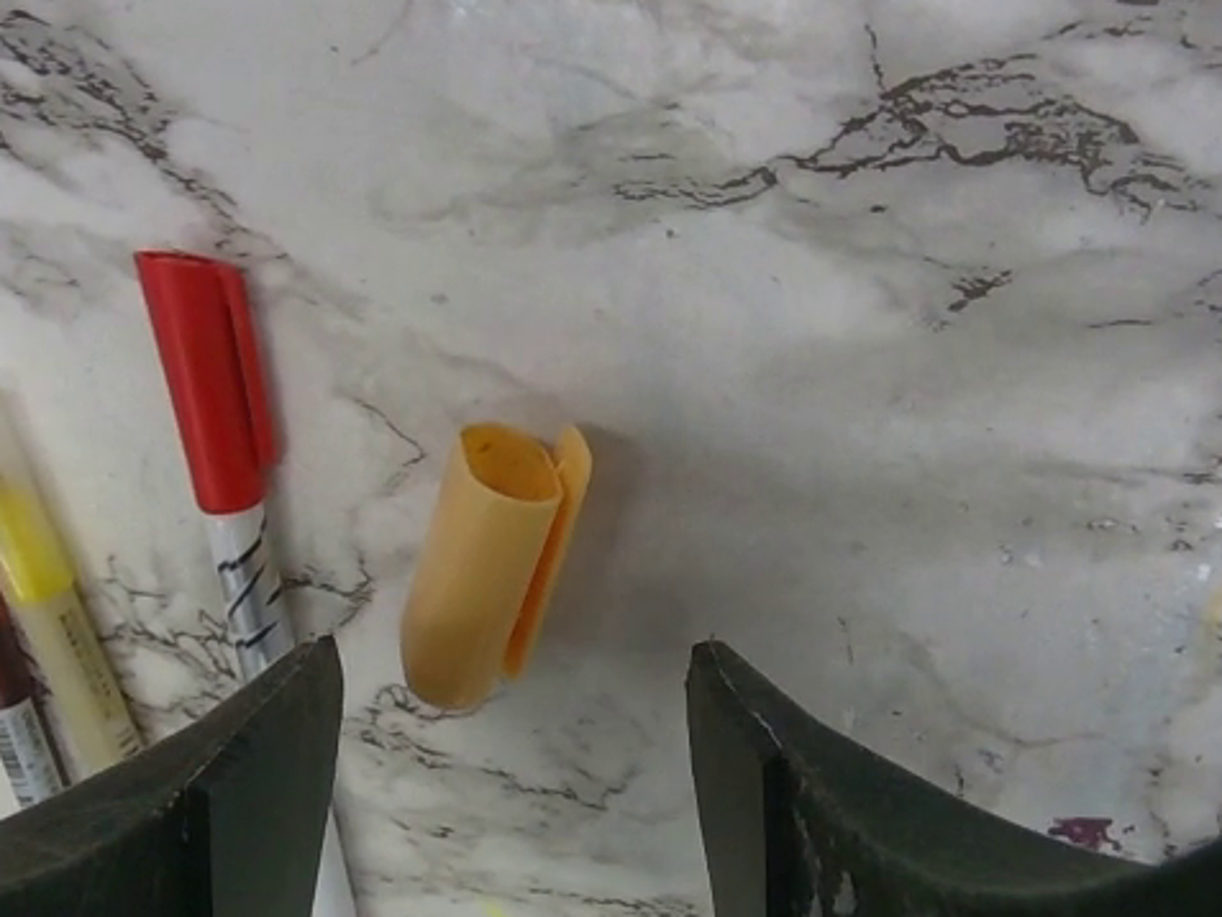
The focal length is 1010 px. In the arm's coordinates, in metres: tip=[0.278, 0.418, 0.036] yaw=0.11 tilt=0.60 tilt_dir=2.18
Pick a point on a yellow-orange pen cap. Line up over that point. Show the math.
Yellow-orange pen cap: at (488, 562)
Where the gripper would land: (522, 655)
Error right in the image ≈ -0.002 m
Error up in the image ≈ 0.017 m
Image right, in the arm's axes = (cos(yaw), sin(yaw)) = (cos(0.11), sin(0.11)) = (0.994, 0.110)
Image up, in the arm's axes = (-sin(yaw), cos(yaw)) = (-0.110, 0.994)
Move = error right × image right + error up × image up = -0.002 × (0.994, 0.110) + 0.017 × (-0.110, 0.994) = (-0.004, 0.017) m
New position = tip + move = (0.278, 0.418) + (-0.004, 0.017) = (0.274, 0.435) m
Length of the move = √((-0.004)² + 0.017²) = 0.017 m
Lined up before moving (within 0.02 m)? 0.017 < 0.02, so yes
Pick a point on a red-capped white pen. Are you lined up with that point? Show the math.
Red-capped white pen: at (236, 490)
Where the gripper would land: (522, 655)
Error right in the image ≈ -0.050 m
Error up in the image ≈ 0.022 m
Image right, in the arm's axes = (cos(yaw), sin(yaw)) = (cos(0.11), sin(0.11)) = (0.994, 0.110)
Image up, in the arm's axes = (-sin(yaw), cos(yaw)) = (-0.110, 0.994)
Move = error right × image right + error up × image up = -0.050 × (0.994, 0.110) + 0.022 × (-0.110, 0.994) = (-0.052, 0.016) m
New position = tip + move = (0.278, 0.418) + (-0.052, 0.016) = (0.226, 0.434) m
Length of the move = √((-0.052)² + 0.016²) = 0.054 m
Lined up (within 0.02 m)? 0.054 ≥ 0.02, so no
